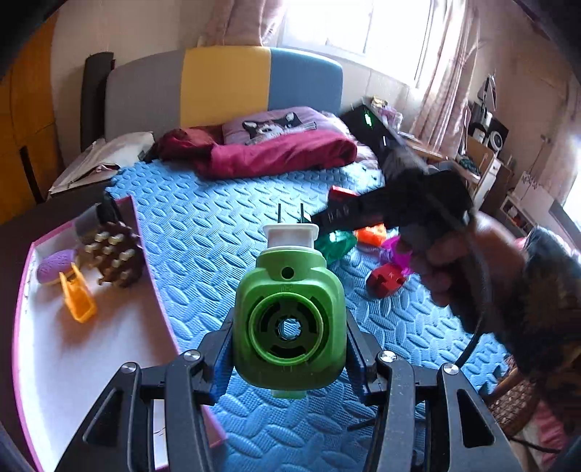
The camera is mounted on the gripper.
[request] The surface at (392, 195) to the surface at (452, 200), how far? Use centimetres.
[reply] About 4.1 centimetres apart.
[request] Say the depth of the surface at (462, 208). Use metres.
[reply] The depth is 0.106 metres.
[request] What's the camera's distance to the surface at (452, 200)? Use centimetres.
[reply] About 10.8 centimetres from the camera.
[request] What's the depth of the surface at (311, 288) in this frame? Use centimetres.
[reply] That's 8.9 centimetres.
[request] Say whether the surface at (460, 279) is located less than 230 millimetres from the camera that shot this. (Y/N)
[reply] Y.
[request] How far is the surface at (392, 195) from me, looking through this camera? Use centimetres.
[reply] Its depth is about 12.9 centimetres.
